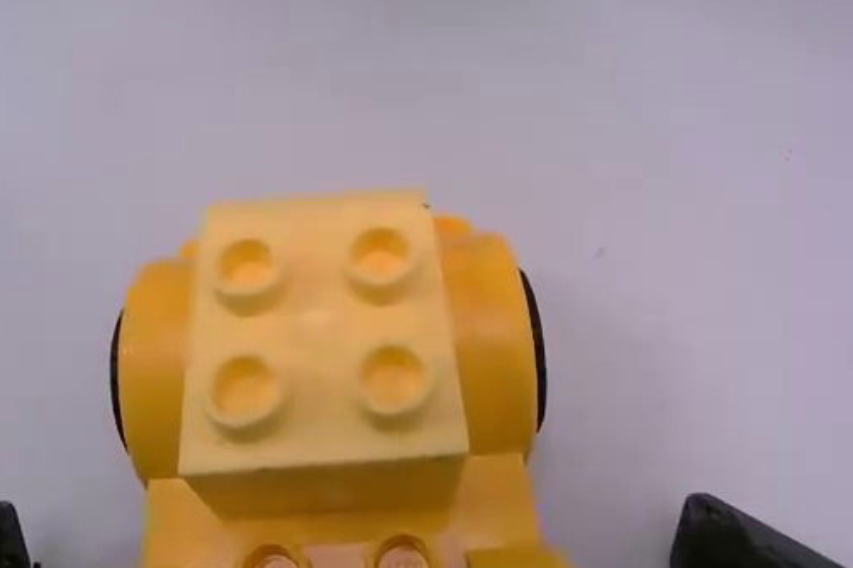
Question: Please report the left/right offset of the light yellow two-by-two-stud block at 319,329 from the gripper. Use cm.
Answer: 0.4 cm left

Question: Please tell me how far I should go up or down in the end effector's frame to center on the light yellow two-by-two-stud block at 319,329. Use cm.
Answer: 3.4 cm up

